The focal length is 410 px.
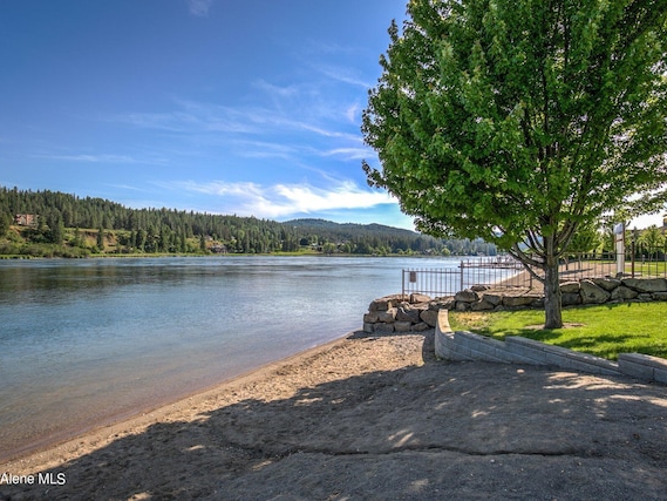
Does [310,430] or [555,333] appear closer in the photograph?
[310,430]

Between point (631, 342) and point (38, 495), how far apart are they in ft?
33.6

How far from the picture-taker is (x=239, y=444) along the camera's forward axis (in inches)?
258

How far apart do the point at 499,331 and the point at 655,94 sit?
6.18 metres

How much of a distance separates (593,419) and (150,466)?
5967 mm

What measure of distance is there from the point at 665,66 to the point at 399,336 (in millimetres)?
10821

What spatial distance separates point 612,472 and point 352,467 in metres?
2.47

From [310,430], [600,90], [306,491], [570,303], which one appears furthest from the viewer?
[570,303]

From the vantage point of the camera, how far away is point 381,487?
3.85 metres

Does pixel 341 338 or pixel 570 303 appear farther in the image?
pixel 341 338

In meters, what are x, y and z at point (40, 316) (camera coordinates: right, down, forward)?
(-16.96, 3.80, 23.11)

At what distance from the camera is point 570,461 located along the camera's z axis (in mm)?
3838

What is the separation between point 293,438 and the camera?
6.54m

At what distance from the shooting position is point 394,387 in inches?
335

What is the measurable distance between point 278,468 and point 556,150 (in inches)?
350

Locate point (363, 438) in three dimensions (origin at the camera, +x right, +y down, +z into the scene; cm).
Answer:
(42, 263, 573)

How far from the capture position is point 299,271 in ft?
249

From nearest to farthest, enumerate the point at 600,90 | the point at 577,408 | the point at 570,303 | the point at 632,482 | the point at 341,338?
the point at 632,482 → the point at 577,408 → the point at 600,90 → the point at 570,303 → the point at 341,338

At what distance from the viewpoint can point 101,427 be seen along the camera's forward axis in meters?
8.21

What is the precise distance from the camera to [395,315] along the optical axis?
17173mm

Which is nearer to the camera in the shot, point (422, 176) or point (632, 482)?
point (632, 482)

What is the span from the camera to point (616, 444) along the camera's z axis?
13.7 ft

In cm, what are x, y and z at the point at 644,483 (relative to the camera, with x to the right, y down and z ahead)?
(253, 191, 340)
